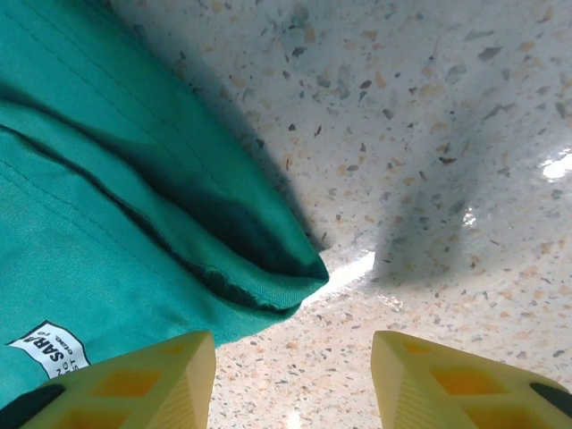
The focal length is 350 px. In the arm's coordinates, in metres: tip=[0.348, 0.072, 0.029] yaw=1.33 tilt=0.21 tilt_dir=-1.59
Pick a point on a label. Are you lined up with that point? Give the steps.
Label: at (49, 349)
Where the gripper would land: (305, 298)
Error right in the picture: about -0.109 m
Error up in the picture: about -0.043 m
Picture right, in the arm's axes = (cos(yaw), sin(yaw)) = (cos(1.33), sin(1.33)) = (0.238, 0.971)
Picture up, in the arm's axes = (-sin(yaw), cos(yaw)) = (-0.971, 0.238)
Move = error right * picture right + error up * picture up = -0.109 * (0.238, 0.971) + (-0.043) * (-0.971, 0.238) = (0.016, -0.116) m
Target = tip + move = (0.348, 0.072) + (0.016, -0.116) = (0.364, -0.044) m
Length of the move = sqrt(0.016^2 + (-0.116)^2) = 0.117 m
Lined up (within 0.02 m)? 0.117 >= 0.02, so no
